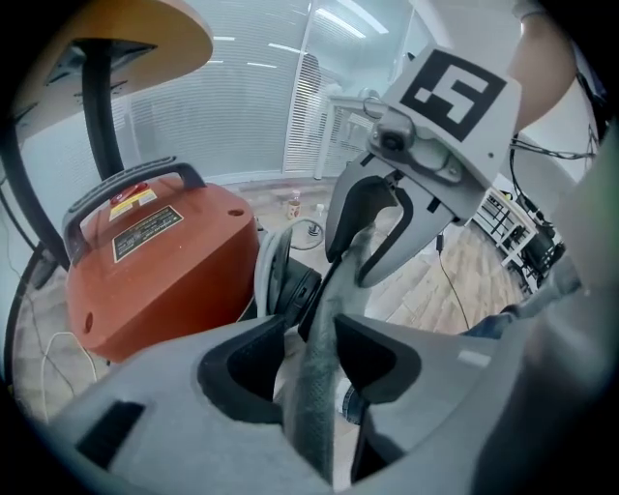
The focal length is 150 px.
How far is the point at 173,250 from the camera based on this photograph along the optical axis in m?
0.07

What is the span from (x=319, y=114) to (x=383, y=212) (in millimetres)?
993

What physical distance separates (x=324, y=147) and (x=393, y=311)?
1364 mm

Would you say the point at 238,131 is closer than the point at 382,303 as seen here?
No

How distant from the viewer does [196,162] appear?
2.609 ft

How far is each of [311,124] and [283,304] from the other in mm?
1382

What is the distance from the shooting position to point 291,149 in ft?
3.62

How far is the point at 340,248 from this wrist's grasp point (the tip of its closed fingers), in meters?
0.06

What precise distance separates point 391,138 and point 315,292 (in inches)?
5.23

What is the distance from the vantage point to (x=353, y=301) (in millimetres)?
122

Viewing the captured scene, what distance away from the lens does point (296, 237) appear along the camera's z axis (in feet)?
2.46

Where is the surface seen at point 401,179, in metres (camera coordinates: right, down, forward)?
(0.075, -0.053, 0.101)

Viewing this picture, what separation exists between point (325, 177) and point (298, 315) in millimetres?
1585

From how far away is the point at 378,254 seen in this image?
0.378 feet

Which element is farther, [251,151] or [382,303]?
[251,151]

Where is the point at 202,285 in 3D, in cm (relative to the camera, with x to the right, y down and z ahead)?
(-5.9, 2.3, 6.8)

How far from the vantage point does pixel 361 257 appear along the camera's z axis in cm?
13.8

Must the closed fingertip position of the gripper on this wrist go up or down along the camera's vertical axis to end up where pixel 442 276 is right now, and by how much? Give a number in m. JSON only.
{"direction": "down", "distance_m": 0.165}

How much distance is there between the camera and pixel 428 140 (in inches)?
2.82

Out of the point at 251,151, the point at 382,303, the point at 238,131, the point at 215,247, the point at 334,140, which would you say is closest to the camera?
the point at 215,247

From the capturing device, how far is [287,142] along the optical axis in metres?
1.04

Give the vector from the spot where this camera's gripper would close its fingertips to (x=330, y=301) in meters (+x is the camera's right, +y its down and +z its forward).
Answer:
(0.009, -0.007, 0.003)

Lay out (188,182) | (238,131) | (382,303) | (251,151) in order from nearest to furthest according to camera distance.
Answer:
(188,182)
(382,303)
(238,131)
(251,151)

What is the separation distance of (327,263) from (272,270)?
1.879 feet

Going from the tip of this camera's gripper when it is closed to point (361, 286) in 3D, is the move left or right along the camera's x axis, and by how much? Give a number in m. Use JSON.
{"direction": "right", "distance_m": 0.040}

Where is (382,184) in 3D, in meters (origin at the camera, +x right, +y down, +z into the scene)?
(0.066, -0.054, 0.119)

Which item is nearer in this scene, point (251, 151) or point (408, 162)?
point (408, 162)
